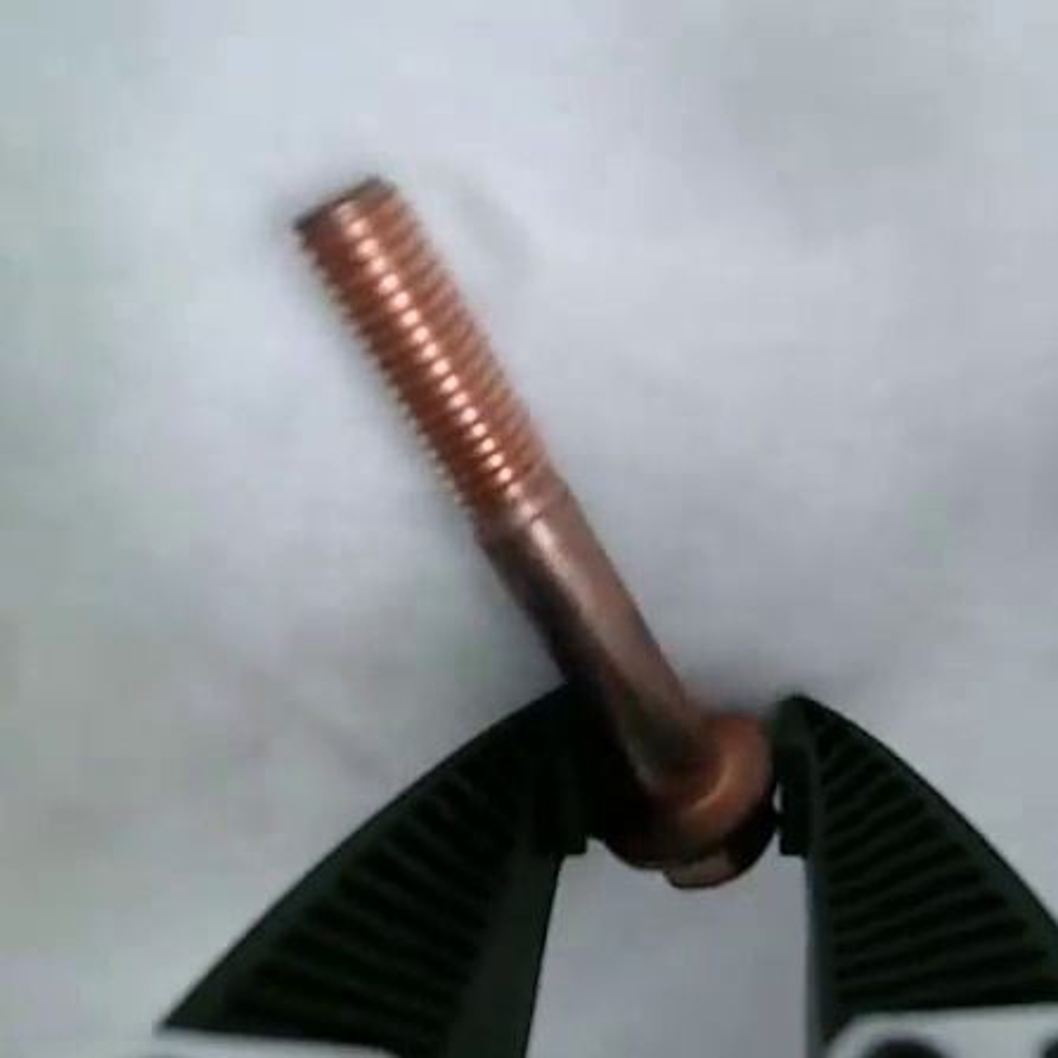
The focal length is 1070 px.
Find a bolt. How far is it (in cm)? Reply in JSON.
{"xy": [481, 453], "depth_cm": 11.1}
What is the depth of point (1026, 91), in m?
0.103
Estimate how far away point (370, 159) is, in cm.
9.9
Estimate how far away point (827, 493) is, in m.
0.124
